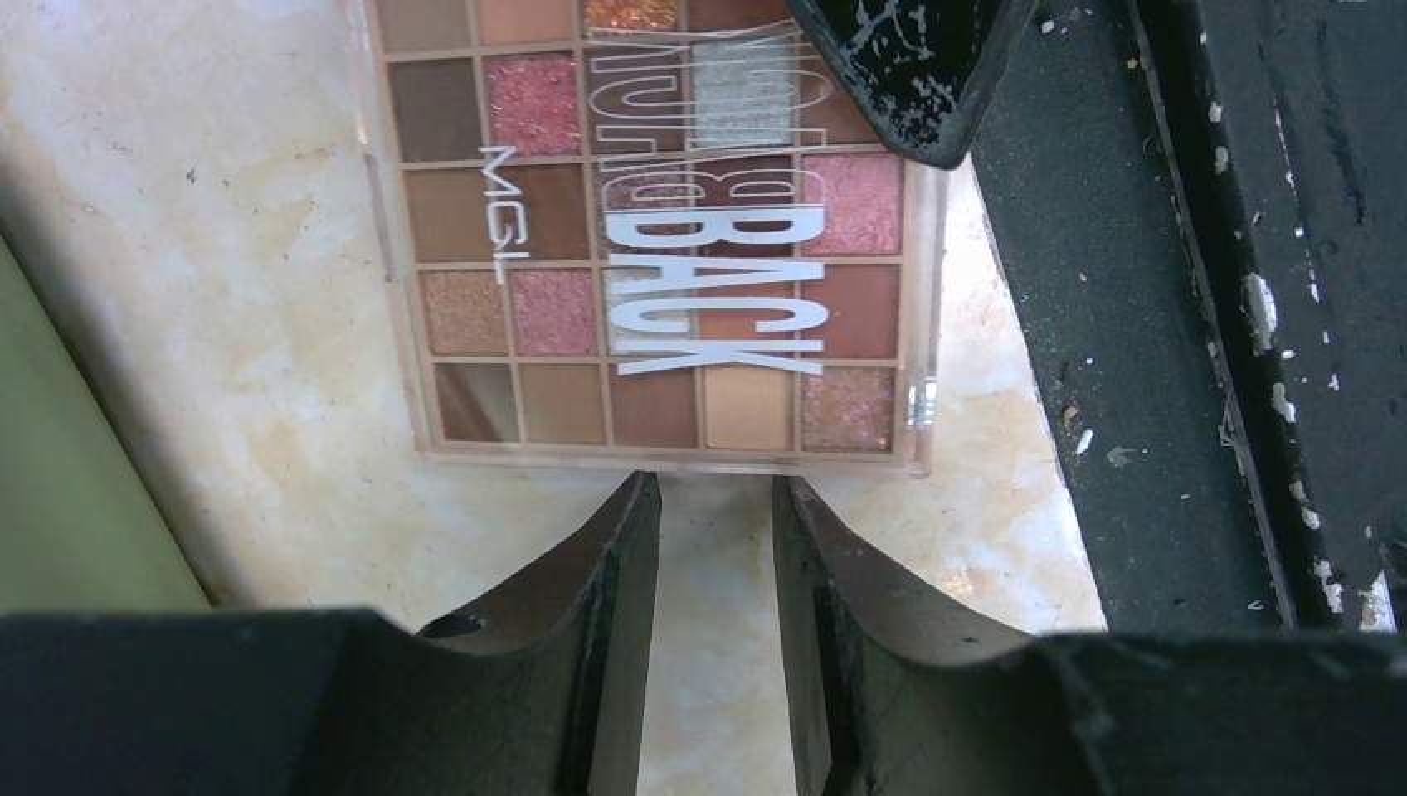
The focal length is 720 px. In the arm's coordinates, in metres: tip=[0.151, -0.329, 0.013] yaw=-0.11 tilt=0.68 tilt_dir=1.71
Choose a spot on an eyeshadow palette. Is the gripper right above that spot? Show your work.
Eyeshadow palette: at (664, 249)
Where the gripper would land: (720, 482)
Error right in the image: about -0.009 m
Error up in the image: about 0.049 m
Image right, in the arm's axes = (cos(yaw), sin(yaw)) = (cos(-0.11), sin(-0.11)) = (0.994, -0.110)
Image up, in the arm's axes = (-sin(yaw), cos(yaw)) = (0.110, 0.994)
Move = error right * image right + error up * image up = -0.009 * (0.994, -0.110) + 0.049 * (0.110, 0.994) = (-0.004, 0.050) m
Goal = tip + move = (0.151, -0.329) + (-0.004, 0.050) = (0.147, -0.279) m
Length of the move = sqrt((-0.004)^2 + 0.050^2) = 0.050 m
Lined up (within 0.02 m)? 0.050 >= 0.02, so no
